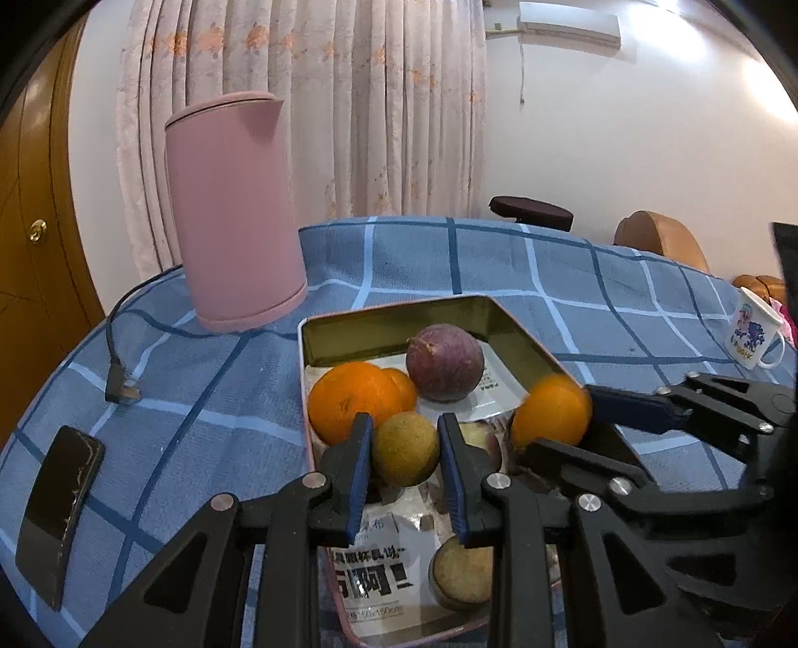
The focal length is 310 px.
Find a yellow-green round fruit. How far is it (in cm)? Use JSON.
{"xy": [405, 446], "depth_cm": 10.1}
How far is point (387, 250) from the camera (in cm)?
36.3
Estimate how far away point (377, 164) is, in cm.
120.4
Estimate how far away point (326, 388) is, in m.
0.139
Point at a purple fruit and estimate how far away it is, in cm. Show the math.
Pixel: (444, 361)
Edges: (424, 328), (465, 395)
Apparent span = sqrt((465 - 424)**2 + (395 - 328)**2) = 79 px
Real span ~ 5.0 cm
Distance = focal length * real span / apparent span = 310 * 5.0 / 79 = 19.6 cm
